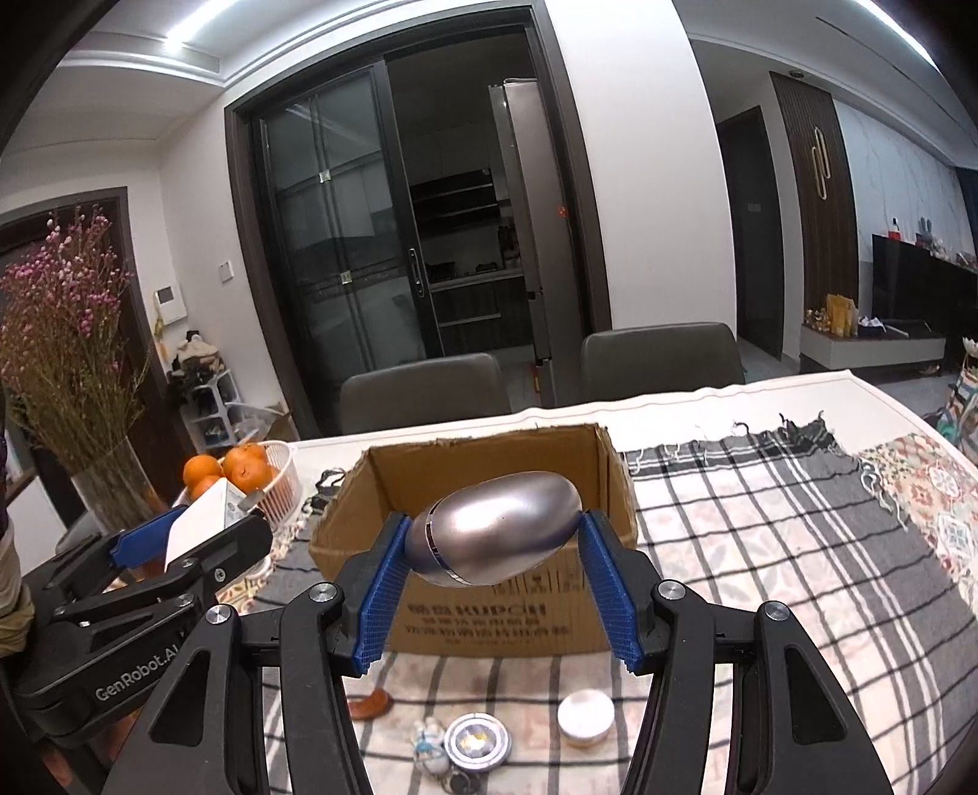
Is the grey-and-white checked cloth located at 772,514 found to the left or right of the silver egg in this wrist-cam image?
right
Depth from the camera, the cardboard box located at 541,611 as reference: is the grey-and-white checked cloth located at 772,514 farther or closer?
farther
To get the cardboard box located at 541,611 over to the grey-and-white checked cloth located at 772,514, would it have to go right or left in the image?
right
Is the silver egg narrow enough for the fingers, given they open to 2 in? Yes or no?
yes
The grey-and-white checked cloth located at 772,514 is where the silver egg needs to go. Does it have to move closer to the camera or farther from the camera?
farther
